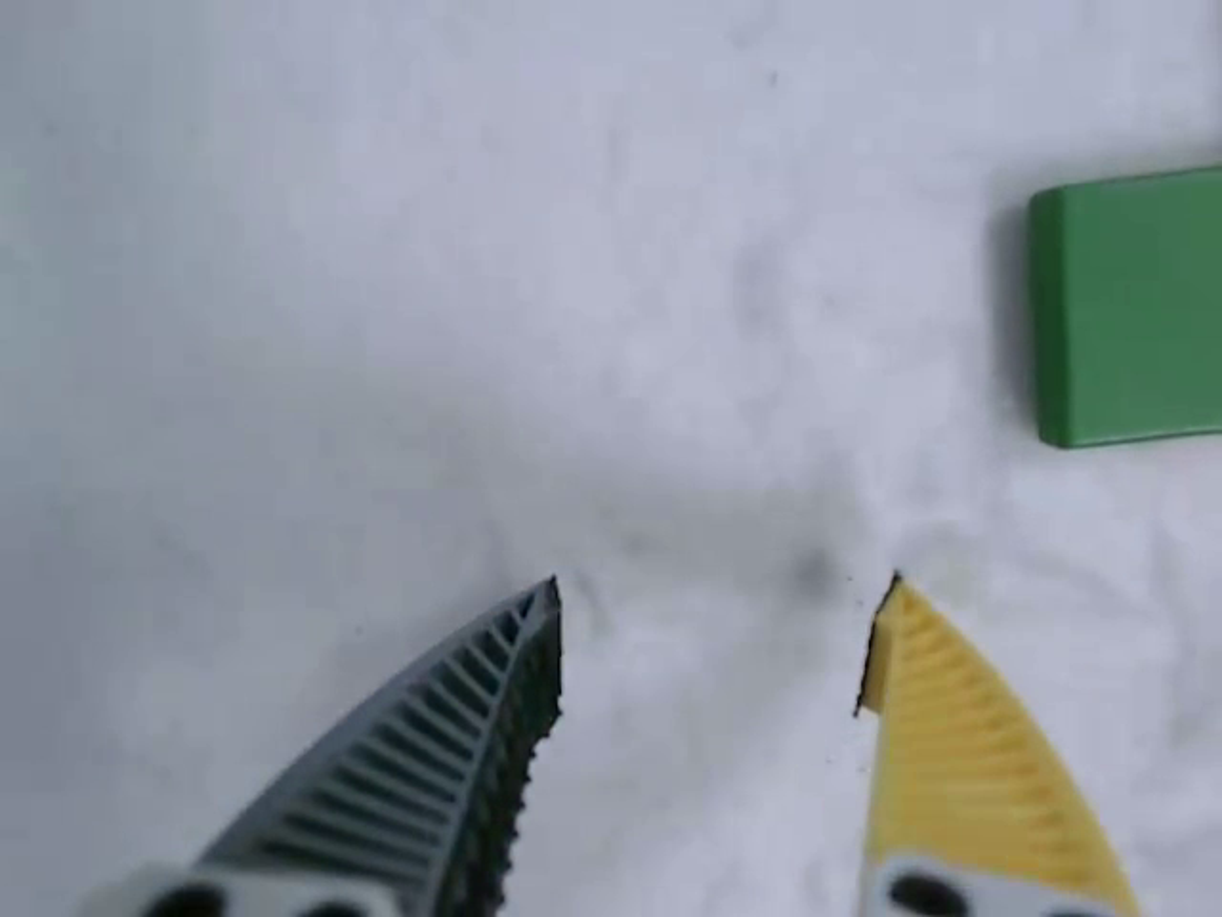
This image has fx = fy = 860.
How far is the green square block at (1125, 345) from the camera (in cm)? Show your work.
Real span ~ 3.4 cm
Endpoints: (1125, 180), (1125, 440)
Apparent span = 440 - 180 = 260 px
Distance = focal length * real span / apparent span = 860 * 3.4 / 260 = 11.2 cm
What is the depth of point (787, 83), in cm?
12.1
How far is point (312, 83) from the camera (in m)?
0.124
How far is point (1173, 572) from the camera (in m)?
0.131
